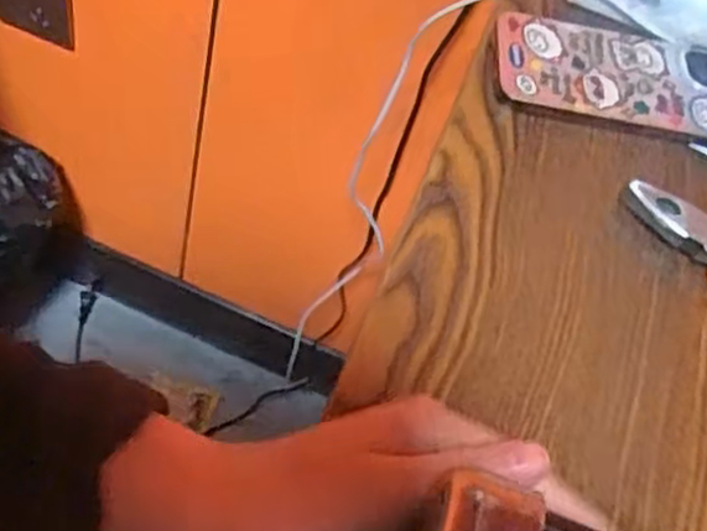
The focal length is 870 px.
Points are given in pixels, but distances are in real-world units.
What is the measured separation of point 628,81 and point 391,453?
0.984 feet

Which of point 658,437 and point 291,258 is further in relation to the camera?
point 291,258

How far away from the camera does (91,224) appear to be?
4.130 feet

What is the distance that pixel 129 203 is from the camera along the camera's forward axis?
1.241 meters

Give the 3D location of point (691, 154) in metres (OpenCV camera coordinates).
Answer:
(0.179, -0.060, 0.473)

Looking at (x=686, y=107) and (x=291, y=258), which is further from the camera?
(x=291, y=258)

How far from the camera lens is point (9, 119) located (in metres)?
1.131

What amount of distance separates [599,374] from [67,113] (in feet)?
3.004

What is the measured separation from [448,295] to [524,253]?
4.9 centimetres

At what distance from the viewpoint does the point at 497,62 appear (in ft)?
1.551

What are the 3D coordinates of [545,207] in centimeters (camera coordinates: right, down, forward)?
(9.6, -3.0, 44.4)

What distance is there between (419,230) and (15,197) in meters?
0.643

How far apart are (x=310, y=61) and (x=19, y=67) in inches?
14.82

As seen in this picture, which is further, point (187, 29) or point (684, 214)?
point (187, 29)

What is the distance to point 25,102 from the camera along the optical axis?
111.6 cm

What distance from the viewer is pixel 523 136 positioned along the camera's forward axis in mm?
464

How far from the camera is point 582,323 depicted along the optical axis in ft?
1.348

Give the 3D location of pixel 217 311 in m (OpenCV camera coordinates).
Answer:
(-0.164, 0.055, 1.038)

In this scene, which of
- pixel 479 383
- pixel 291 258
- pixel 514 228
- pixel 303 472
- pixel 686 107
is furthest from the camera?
pixel 291 258

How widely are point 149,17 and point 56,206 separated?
0.816ft

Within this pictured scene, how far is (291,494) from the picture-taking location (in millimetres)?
270

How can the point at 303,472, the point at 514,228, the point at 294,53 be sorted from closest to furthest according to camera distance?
1. the point at 303,472
2. the point at 514,228
3. the point at 294,53

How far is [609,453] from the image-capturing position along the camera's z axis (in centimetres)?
37.8
